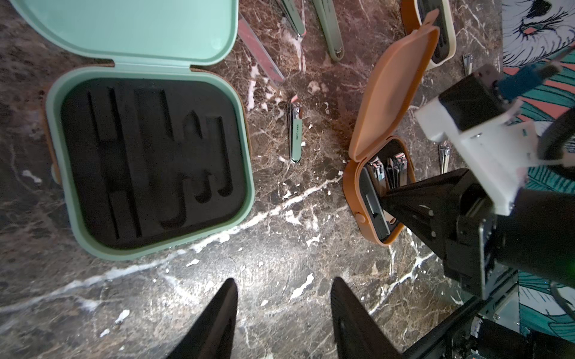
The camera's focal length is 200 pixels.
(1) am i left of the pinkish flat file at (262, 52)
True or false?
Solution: False
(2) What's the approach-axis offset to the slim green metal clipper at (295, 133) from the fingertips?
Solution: 125 millimetres
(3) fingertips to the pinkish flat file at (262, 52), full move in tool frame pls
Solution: 18 millimetres left, 98 millimetres up, 150 millimetres forward
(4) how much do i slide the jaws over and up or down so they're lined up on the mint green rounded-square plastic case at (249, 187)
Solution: 26 millimetres left, 7 millimetres up
